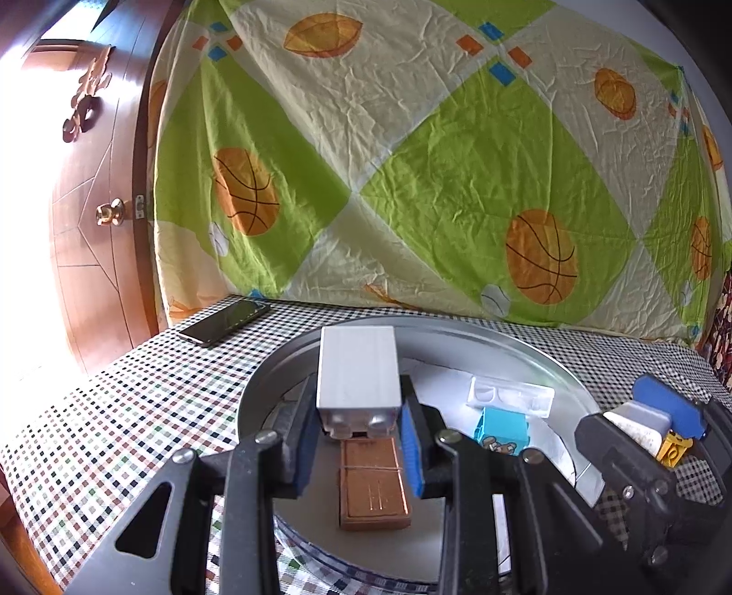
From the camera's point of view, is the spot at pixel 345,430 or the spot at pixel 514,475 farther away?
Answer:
The spot at pixel 345,430 sits farther back.
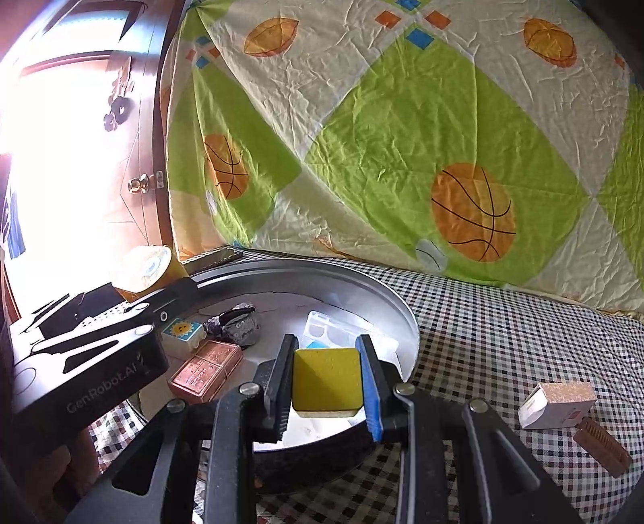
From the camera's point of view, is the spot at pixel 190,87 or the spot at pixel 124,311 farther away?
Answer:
The spot at pixel 190,87 sits farther back.
